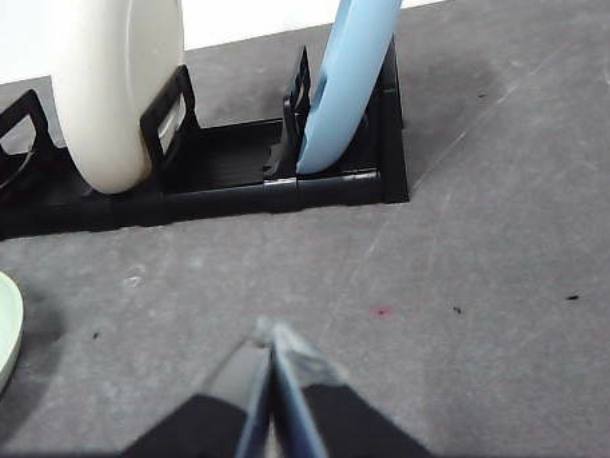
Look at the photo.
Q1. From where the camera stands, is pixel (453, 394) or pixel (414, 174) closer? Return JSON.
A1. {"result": "pixel (453, 394)"}

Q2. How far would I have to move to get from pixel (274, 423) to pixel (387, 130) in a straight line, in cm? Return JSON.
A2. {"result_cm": 28.0}

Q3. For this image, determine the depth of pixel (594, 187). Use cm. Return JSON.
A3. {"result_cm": 35.9}

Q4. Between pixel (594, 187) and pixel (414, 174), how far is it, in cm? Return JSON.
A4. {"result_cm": 10.7}

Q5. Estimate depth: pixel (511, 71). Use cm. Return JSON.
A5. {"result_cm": 51.4}

